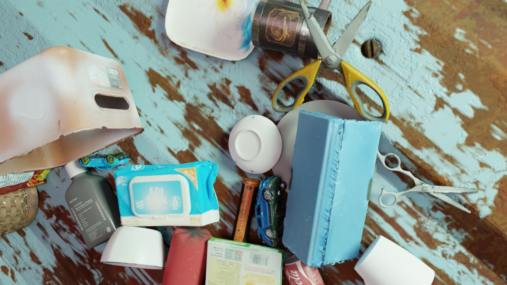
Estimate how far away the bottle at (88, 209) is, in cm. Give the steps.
Edge pixels: (72, 161), (108, 239)
Actual size: about 17.5 cm
Size in the image = sqrt((108 - 72)^2 + (239 - 161)^2) = 86 px
Focal length: about 360 px
Distance = focal length * actual size / size in the image = 360 * 17.5 / 86 = 73.3 cm
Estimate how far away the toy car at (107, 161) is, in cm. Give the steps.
Edge pixels: (79, 163), (129, 159)
Actual size: about 10.1 cm
Size in the image = sqrt((129 - 79)^2 + (163 - 159)^2) = 50 px
Distance = focal length * actual size / size in the image = 360 * 10.1 / 50 = 72.7 cm
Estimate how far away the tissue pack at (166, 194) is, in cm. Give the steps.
Edge pixels: (117, 196), (215, 193)
Actual size: about 18.3 cm
Size in the image = sqrt((215 - 117)^2 + (196 - 193)^2) = 98 px
Distance = focal length * actual size / size in the image = 360 * 18.3 / 98 = 67.2 cm
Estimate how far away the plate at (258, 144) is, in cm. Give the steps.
Edge pixels: (255, 114), (255, 174)
Actual size: about 10.3 cm
Size in the image = 174 - 114 = 60 px
Distance = focal length * actual size / size in the image = 360 * 10.3 / 60 = 61.8 cm
